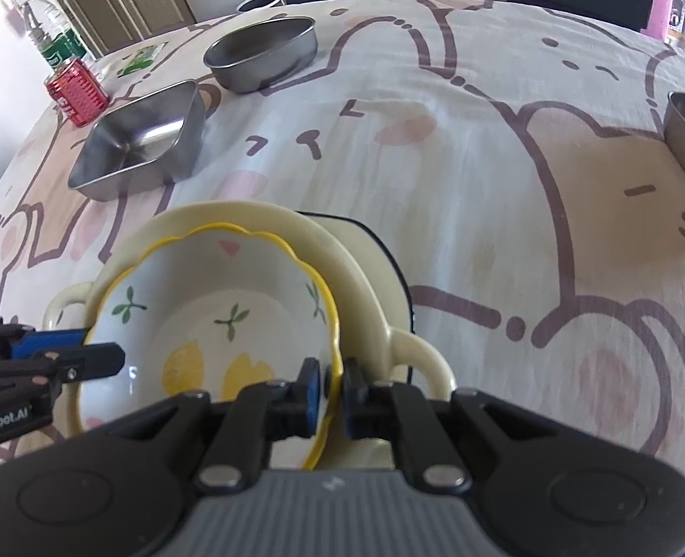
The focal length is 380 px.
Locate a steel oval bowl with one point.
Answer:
(263, 53)

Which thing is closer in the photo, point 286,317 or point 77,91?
point 286,317

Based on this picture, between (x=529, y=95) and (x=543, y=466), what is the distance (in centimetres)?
32.6

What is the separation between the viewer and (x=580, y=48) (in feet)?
0.99

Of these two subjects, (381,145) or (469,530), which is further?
(381,145)

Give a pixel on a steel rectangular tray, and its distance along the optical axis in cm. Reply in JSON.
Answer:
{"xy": [139, 144], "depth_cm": 33.9}

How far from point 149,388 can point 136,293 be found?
2.02 inches

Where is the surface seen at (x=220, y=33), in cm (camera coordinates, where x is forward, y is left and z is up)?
(42.7, 16.7, 34.3)

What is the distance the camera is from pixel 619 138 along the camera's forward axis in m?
0.24

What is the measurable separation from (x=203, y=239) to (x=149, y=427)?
0.12 meters

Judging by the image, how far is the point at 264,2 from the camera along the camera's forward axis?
1572 mm

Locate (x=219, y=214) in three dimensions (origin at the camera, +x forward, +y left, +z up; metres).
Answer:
(0.179, 0.061, 0.032)

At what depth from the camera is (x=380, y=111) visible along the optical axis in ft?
0.96

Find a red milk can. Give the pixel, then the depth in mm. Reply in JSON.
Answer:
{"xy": [75, 90], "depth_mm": 358}

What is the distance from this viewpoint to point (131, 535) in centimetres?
3.7

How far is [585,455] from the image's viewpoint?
54mm

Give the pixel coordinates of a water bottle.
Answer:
[46, 33]

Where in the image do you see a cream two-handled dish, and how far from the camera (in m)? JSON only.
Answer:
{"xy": [352, 291], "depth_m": 0.154}

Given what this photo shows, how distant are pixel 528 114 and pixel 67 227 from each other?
1.489 ft

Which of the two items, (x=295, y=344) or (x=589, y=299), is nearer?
(x=295, y=344)

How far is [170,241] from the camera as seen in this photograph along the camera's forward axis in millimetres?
179

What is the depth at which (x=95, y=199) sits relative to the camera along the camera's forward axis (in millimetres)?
300
